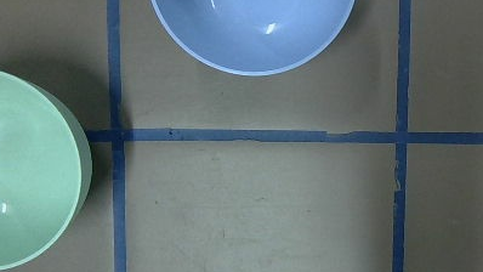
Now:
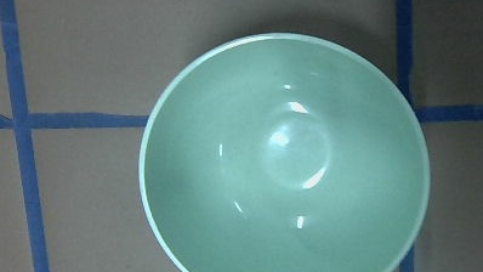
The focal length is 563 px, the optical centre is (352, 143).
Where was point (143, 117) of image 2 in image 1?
out of view
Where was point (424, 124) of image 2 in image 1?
[133, 141]
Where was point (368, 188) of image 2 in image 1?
[82, 186]
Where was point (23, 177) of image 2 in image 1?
out of view
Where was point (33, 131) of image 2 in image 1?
out of view
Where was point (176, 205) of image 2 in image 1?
out of view
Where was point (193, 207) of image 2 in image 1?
out of view
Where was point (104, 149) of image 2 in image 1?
out of view
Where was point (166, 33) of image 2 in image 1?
out of view
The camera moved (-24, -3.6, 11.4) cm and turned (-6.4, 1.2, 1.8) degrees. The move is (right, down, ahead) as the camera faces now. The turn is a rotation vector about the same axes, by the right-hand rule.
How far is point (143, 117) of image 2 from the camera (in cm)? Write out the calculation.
Same point in image 1: out of view, so can't triangulate
Depth ~ 34.5 cm
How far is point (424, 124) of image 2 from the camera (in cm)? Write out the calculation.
Same point in image 1: (133, 141)
Lens distortion: small
With the camera's turn undone = (133, 141) rotated by (6.4, -1.2, -1.8) degrees = (117, 85)
Shift in x = 117 - 424 = -307 px
Pixels from centre = 117 - 352 = -235 px
Depth = (focal length * move right - pixels from centre * move ahead) / shift = (563 * (-24) - (-235) * 11.4) / (-307) = (-13512 - (-2679)) / (-307) = -10833 / (-307) = 35.3 cm
